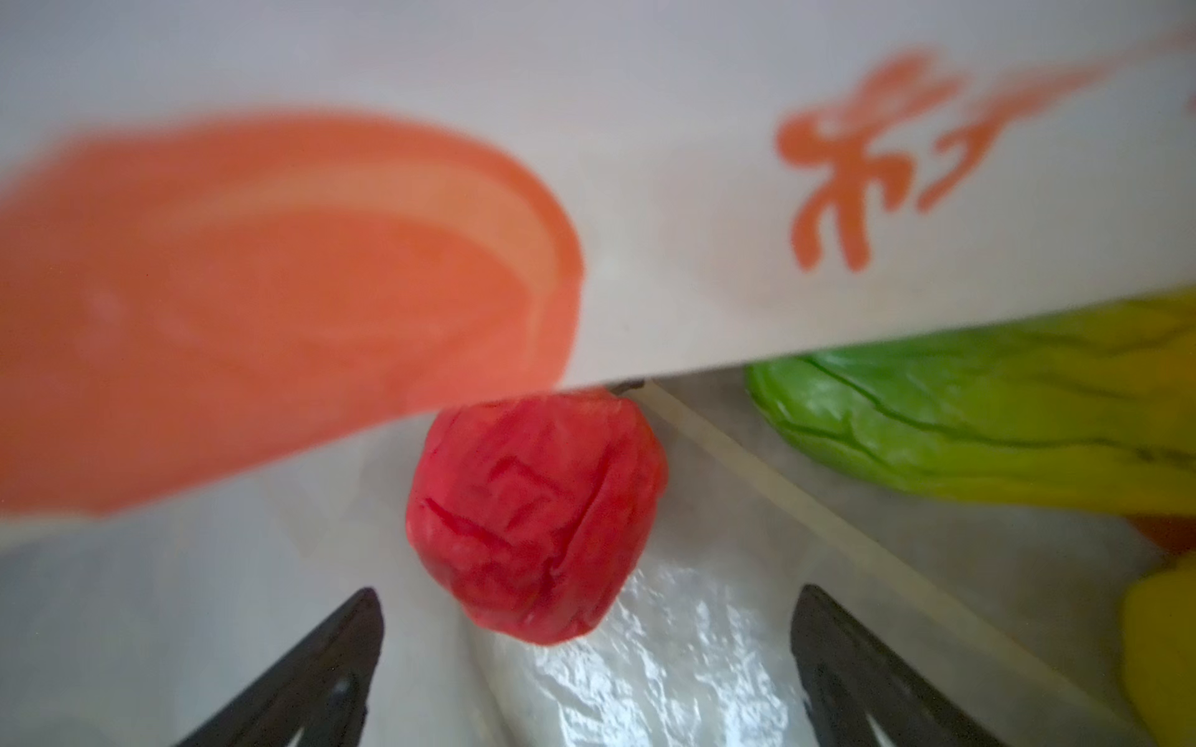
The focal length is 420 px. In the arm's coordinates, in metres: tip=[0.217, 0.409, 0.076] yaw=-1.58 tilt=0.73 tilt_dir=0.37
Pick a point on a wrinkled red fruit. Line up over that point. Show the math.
Wrinkled red fruit: pixel (537, 511)
Where the gripper would land: (596, 596)
Offset right in the image: about -0.012 m
Offset up in the image: about 0.019 m
Image right, in the arm's axes = (cos(yaw), sin(yaw)) = (cos(-1.58), sin(-1.58)) = (-0.009, -1.000)
Image up, in the arm's axes = (-sin(yaw), cos(yaw)) = (1.000, -0.009)
Move = offset right * image right + offset up * image up = -0.012 * (-0.009, -1.000) + 0.019 * (1.000, -0.009) = (0.019, 0.012) m
Target = tip + move = (0.217, 0.409) + (0.019, 0.012) = (0.236, 0.421) m
Length of the move = sqrt(0.019^2 + 0.012^2) = 0.022 m
Lined up already (within 0.02 m)? 0.022 >= 0.02, so no
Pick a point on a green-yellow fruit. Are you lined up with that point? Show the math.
Green-yellow fruit: pixel (938, 427)
Where the gripper would land: (596, 596)
Offset right in the image: about 0.079 m
Offset up in the image: about 0.037 m
Image right, in the arm's axes = (cos(yaw), sin(yaw)) = (cos(-1.58), sin(-1.58)) = (-0.009, -1.000)
Image up, in the arm's axes = (-sin(yaw), cos(yaw)) = (1.000, -0.009)
Move = offset right * image right + offset up * image up = 0.079 * (-0.009, -1.000) + 0.037 * (1.000, -0.009) = (0.036, -0.079) m
Target = tip + move = (0.217, 0.409) + (0.036, -0.079) = (0.253, 0.330) m
Length of the move = sqrt(0.036^2 + (-0.079)^2) = 0.087 m
Lined up (within 0.02 m)? 0.087 >= 0.02, so no
